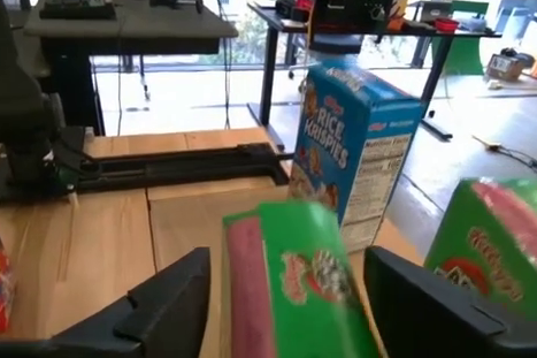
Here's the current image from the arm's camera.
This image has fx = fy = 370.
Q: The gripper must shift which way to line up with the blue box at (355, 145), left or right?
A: right
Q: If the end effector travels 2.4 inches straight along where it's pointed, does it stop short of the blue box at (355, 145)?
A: yes
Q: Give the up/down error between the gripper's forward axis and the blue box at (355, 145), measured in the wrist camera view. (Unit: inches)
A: 0.2 inches up
